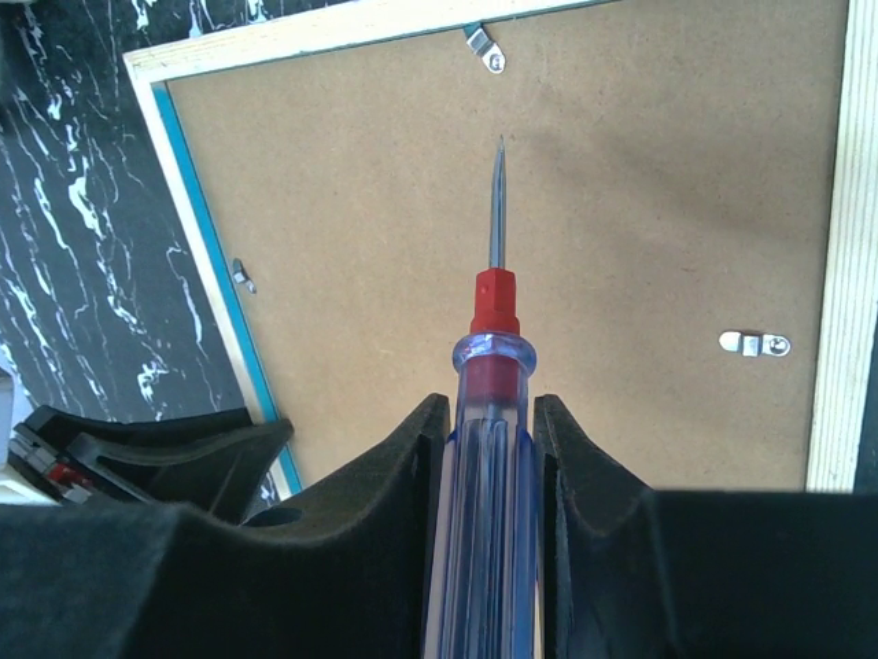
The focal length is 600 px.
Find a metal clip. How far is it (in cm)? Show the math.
Pixel: (748, 343)
Endpoints: (719, 342), (788, 347)
Apparent span = sqrt((788 - 719)^2 + (347 - 342)^2) = 69 px
Physical span ≈ 2.4 cm
Distance from the camera = focal length * physical span / apparent span = 600 * 2.4 / 69 = 20.9 cm
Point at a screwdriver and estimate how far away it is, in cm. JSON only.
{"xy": [482, 597], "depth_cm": 11.0}
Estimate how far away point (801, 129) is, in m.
0.178
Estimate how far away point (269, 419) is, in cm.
38.3
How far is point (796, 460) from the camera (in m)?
0.224
